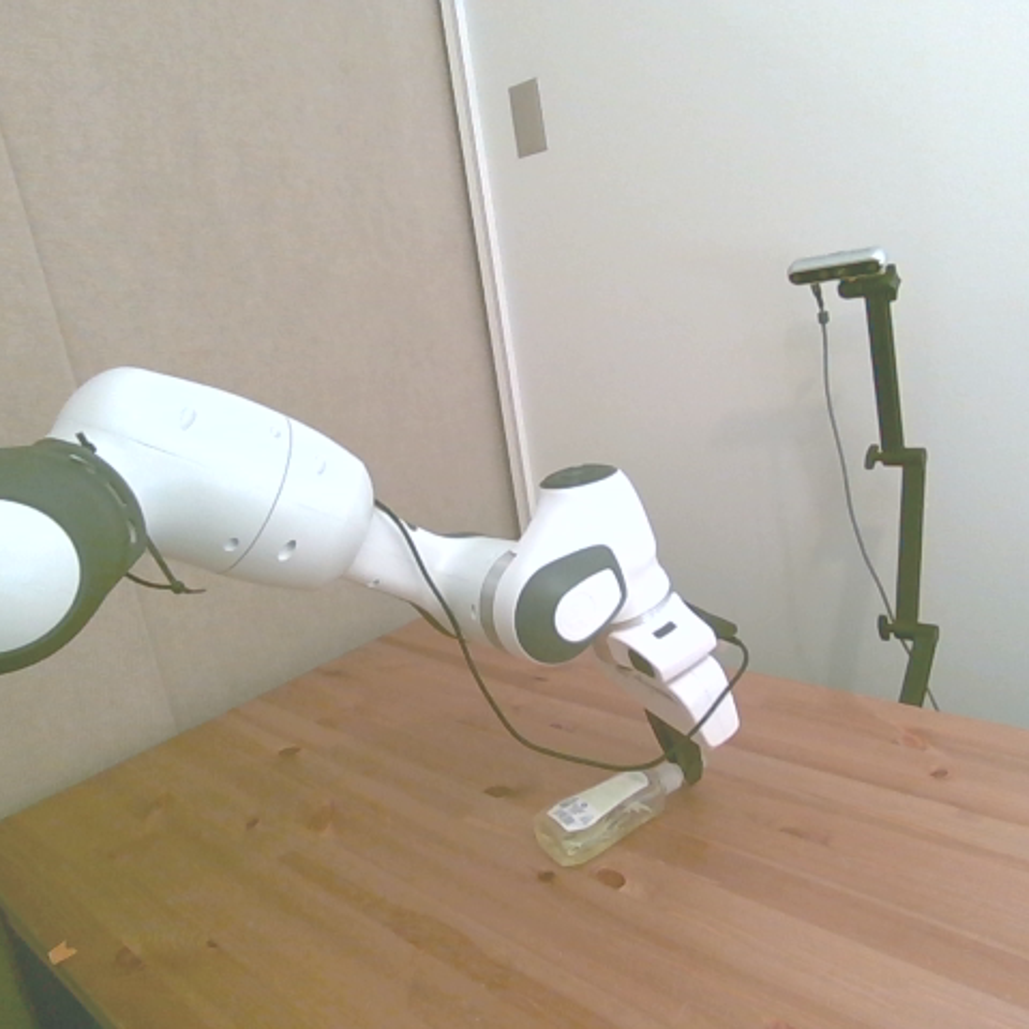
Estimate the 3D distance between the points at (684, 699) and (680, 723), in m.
0.06
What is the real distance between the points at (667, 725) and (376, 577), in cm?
31.8
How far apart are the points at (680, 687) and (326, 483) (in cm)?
34.7
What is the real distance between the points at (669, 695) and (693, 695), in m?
0.05
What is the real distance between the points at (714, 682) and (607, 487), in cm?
18.9
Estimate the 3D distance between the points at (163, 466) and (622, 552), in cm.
36.6
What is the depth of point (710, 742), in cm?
71.6
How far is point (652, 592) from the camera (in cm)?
73.1
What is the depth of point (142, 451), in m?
0.45
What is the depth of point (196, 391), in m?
0.48
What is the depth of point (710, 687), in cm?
71.1
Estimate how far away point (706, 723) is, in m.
0.71
